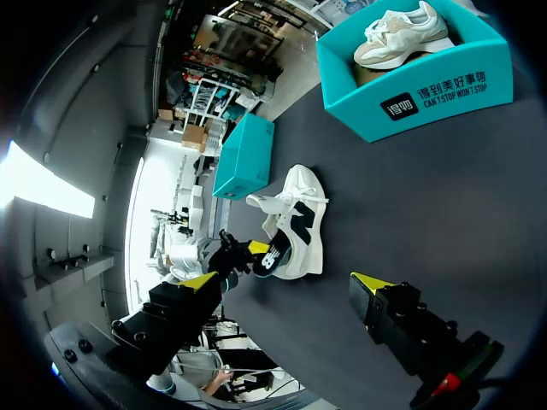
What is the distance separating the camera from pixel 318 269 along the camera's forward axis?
1.274ft

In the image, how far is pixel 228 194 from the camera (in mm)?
856

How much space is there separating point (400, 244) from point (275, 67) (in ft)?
12.974

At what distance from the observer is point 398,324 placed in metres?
0.048

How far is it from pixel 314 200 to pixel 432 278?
294 mm

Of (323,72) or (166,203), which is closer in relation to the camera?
(323,72)

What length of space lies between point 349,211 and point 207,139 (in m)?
2.886

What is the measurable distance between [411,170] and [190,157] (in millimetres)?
5167

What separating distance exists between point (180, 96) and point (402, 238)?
4.054 metres

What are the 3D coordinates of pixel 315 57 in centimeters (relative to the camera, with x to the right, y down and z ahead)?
(45.5, -228.8, 193.5)

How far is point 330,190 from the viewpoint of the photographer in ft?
1.368

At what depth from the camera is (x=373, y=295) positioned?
74 mm

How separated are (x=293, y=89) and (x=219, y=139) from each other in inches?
57.81

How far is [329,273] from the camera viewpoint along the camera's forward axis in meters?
0.377

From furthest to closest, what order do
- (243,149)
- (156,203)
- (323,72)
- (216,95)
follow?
1. (156,203)
2. (216,95)
3. (243,149)
4. (323,72)

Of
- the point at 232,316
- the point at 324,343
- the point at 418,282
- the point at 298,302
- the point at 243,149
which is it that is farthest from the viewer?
the point at 232,316

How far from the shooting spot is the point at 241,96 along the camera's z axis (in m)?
2.925

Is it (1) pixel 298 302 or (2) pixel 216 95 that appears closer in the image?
(1) pixel 298 302

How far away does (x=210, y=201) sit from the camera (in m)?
1.681

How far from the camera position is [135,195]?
11.399ft

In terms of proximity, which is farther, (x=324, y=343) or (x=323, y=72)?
(x=324, y=343)

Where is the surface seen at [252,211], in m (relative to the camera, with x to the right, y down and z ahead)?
(-0.142, 0.004, 0.770)

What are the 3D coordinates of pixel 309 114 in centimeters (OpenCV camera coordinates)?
(8.1, -32.1, 53.3)
